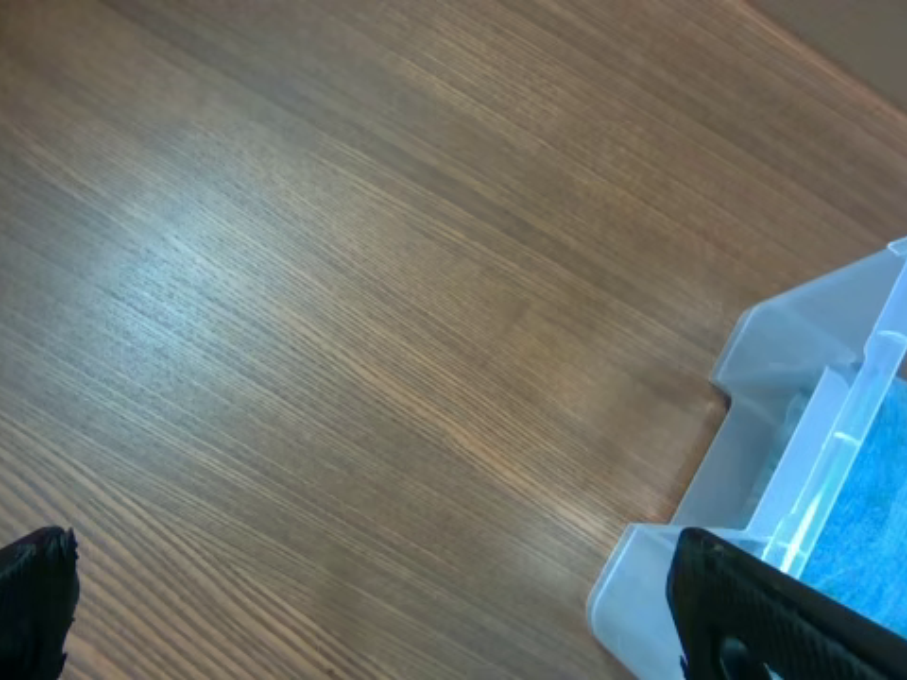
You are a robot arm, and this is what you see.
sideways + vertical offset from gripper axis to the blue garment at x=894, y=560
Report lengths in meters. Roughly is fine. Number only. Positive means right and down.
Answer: (0.26, 0.16)
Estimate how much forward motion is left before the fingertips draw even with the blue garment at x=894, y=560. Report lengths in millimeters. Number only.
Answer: 158
